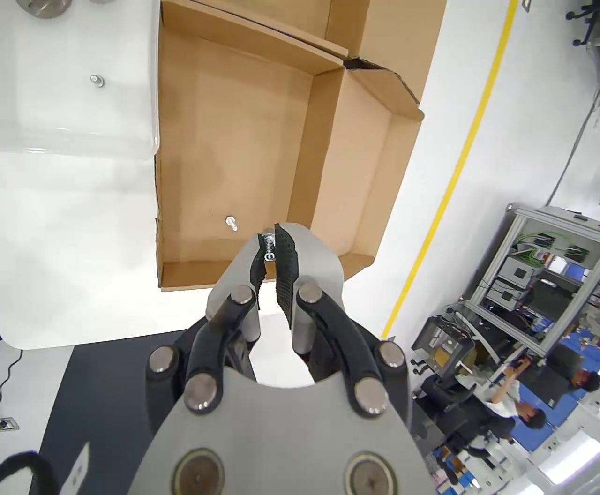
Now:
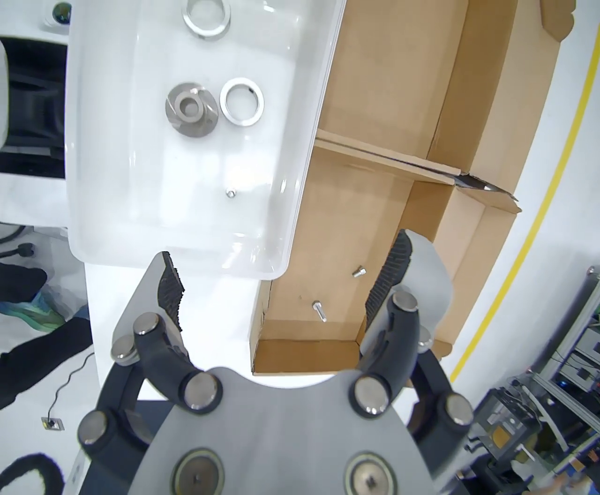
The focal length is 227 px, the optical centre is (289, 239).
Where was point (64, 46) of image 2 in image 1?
out of view
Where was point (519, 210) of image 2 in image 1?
[423, 116]
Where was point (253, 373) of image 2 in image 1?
[160, 288]
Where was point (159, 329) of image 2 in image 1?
on the gripper
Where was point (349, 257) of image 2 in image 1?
[257, 163]
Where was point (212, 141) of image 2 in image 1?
[69, 21]
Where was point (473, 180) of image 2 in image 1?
[363, 64]
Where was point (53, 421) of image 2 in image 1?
[5, 421]
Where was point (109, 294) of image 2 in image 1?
out of view
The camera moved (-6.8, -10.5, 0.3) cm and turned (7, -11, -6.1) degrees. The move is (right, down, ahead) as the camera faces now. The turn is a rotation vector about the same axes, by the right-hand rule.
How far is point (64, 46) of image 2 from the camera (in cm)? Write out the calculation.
Same point in image 1: out of view, so can't triangulate
Depth ≈ 43.6 cm
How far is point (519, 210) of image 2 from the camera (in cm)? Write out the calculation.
Same point in image 1: (423, 116)
Lens distortion: too large to triangulate
Depth ≈ 37.7 cm
